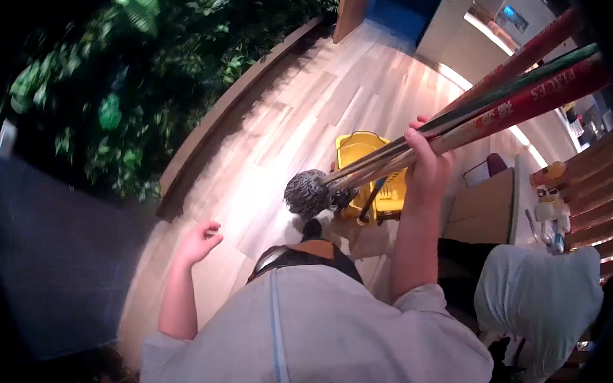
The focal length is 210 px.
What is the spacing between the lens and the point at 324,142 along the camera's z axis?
1686 mm

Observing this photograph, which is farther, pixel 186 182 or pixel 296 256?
pixel 186 182

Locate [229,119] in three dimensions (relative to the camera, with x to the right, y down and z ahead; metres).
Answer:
(-0.642, -0.599, 1.613)

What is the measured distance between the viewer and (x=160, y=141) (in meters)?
0.90

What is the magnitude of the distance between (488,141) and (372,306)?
110.65 inches

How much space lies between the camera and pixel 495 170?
1.24 m

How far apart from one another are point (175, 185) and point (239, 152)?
0.57 meters

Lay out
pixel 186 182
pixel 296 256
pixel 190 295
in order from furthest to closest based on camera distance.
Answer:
pixel 186 182 → pixel 296 256 → pixel 190 295

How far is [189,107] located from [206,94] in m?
0.14

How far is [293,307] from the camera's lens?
0.25 meters

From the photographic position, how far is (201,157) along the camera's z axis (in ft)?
4.94

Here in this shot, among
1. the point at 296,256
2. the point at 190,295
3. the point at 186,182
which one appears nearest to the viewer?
the point at 190,295

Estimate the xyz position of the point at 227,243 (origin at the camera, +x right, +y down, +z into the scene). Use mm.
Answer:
(-553, 360, 1381)

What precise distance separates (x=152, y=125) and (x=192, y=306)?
85.1cm

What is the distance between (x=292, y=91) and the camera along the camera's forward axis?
1871 millimetres

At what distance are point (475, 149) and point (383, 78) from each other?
1.28 meters

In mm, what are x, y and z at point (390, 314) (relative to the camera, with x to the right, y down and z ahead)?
(100, 147, 207)

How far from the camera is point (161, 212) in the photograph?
4.395 feet

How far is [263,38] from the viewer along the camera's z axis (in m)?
1.17

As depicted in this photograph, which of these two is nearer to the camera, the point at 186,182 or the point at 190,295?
the point at 190,295

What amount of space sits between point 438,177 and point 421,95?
212.6cm

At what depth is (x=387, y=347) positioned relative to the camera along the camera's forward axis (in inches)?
6.25
